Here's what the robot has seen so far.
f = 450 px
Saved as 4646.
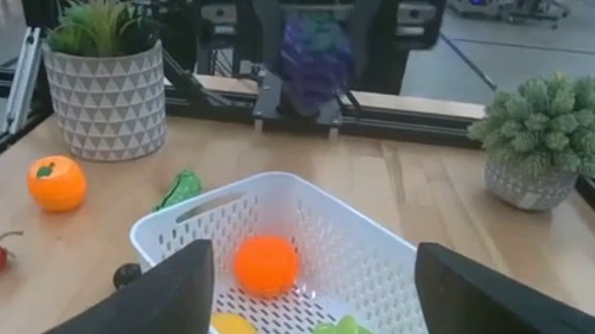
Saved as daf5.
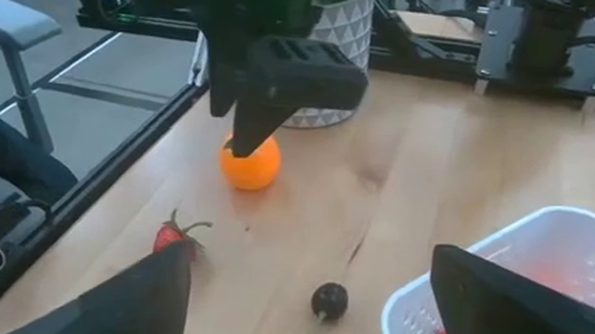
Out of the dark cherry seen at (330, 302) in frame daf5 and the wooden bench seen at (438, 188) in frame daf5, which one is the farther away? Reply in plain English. Farther: the wooden bench
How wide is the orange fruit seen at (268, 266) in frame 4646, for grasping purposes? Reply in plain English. 53 millimetres wide.
